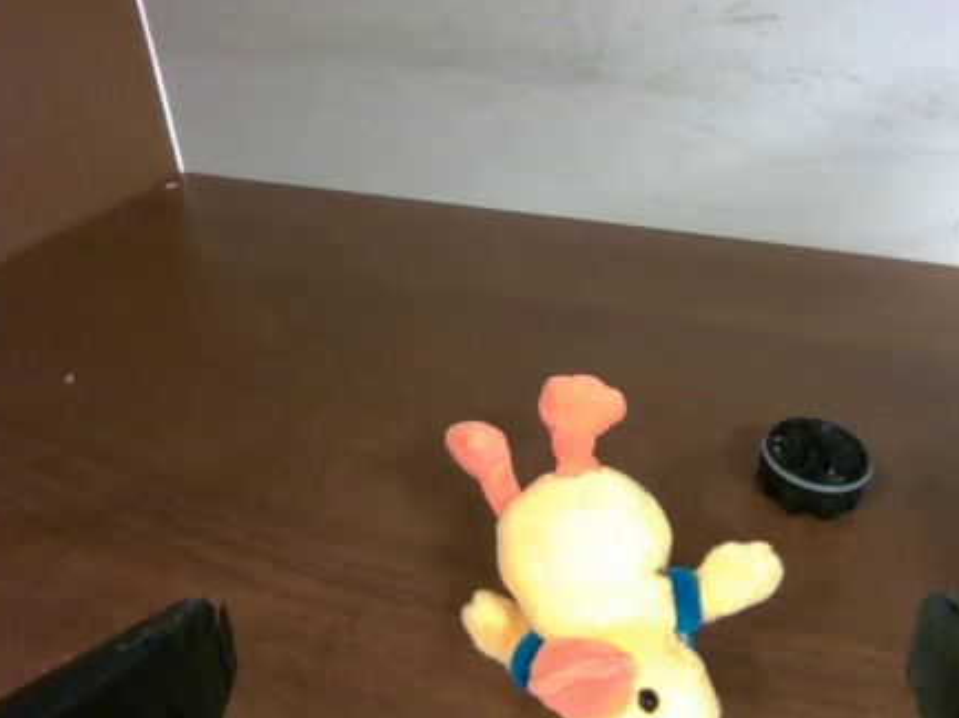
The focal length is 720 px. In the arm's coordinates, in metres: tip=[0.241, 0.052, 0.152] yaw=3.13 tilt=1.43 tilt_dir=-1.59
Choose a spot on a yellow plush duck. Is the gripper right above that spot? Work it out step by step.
Yellow plush duck: pixel (590, 639)
Going straight down, the gripper lands: below the image
Offset right in the image ~ 0.009 m
Offset up in the image ~ 0.082 m
Image right, in the arm's axes = (cos(yaw), sin(yaw)) = (cos(3.13), sin(3.13)) = (-1.000, 0.012)
Image up, in the arm's axes = (-sin(yaw), cos(yaw)) = (-0.012, -1.000)
Move = offset right * image right + offset up * image up = 0.009 * (-1.000, 0.012) + 0.082 * (-0.012, -1.000) = (-0.010, -0.082) m
New position = tip + move = (0.241, 0.052) + (-0.010, -0.082) = (0.231, -0.030) m
Length of the move = sqrt((-0.010)**2 + (-0.082)**2) = 0.083 m
Lined up (within 0.02 m)? 0.083 >= 0.02, so no
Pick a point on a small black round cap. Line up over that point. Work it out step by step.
Small black round cap: pixel (818, 468)
Going straight down, the gripper lands: below the image
Offset right in the image ~ 0.125 m
Offset up in the image ~ 0.207 m
Image right, in the arm's axes = (cos(yaw), sin(yaw)) = (cos(3.13), sin(3.13)) = (-1.000, 0.012)
Image up, in the arm's axes = (-sin(yaw), cos(yaw)) = (-0.012, -1.000)
Move = offset right * image right + offset up * image up = 0.125 * (-1.000, 0.012) + 0.207 * (-0.012, -1.000) = (-0.127, -0.205) m
New position = tip + move = (0.241, 0.052) + (-0.127, -0.205) = (0.114, -0.153) m
Length of the move = sqrt((-0.127)**2 + (-0.205)**2) = 0.241 m
Lined up before moving (within 0.02 m)? 0.241 >= 0.02, so no
